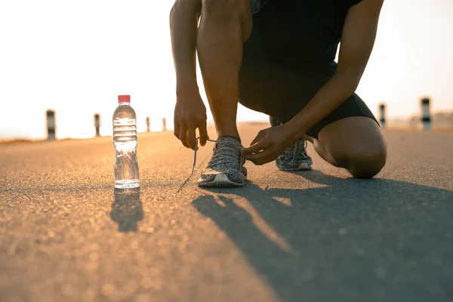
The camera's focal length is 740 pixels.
- Say the depth of the spot at column 315, row 83. In m, please. No need to be exact. Use a full sentence.
- Along the camera's viewing axis, the spot at column 315, row 83 is 1.8 m out.
- Find the distance between the water bottle @ column 125, row 144 and the camera. In m, please. No need to be exact. Use a full sentence.
- Relative to the camera, the water bottle @ column 125, row 144 sits at a depth of 1.7 m.
- So how far is the water bottle @ column 125, row 144 from the spot at column 217, row 61? In m, please. No need to be exact. Reply in plain English.
- Straight-line distance, the water bottle @ column 125, row 144 to the spot at column 217, row 61: 0.3 m.
- please estimate depth for the spot at column 359, row 16
In m, please. No need to be exact. Use a full sentence.
- The image puts the spot at column 359, row 16 at a depth of 1.6 m.
- quick q: the spot at column 363, row 47 under 3 m from the cam? Write 1 for yes and 0 for no.
- 1
- Determine whether the spot at column 217, row 61 is located at a distance greater than 1 m from the camera. Write 1 for yes and 0 for no.
- 1
